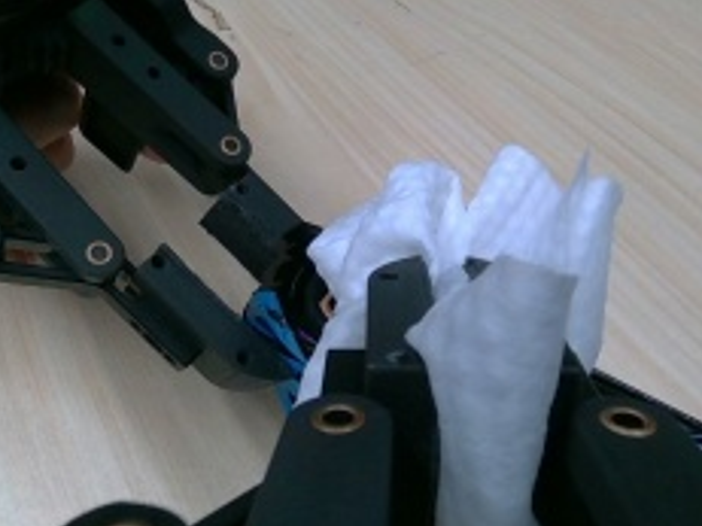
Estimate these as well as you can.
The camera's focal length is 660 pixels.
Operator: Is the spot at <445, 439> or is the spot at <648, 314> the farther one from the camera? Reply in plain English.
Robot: In this photo, of the spot at <445, 439> and the spot at <648, 314>, the more distant one is the spot at <648, 314>.
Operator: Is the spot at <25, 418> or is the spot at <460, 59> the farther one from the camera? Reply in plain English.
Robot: In this photo, of the spot at <25, 418> and the spot at <460, 59>, the more distant one is the spot at <460, 59>.
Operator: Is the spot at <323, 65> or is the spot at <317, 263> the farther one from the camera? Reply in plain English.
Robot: In this photo, of the spot at <323, 65> and the spot at <317, 263>, the more distant one is the spot at <323, 65>.
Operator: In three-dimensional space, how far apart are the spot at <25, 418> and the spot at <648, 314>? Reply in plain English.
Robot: Taking depth into account, the spot at <25, 418> and the spot at <648, 314> are 0.184 m apart.
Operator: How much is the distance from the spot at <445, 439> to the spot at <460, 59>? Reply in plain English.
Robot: The straight-line distance between the spot at <445, 439> and the spot at <460, 59> is 0.243 m.
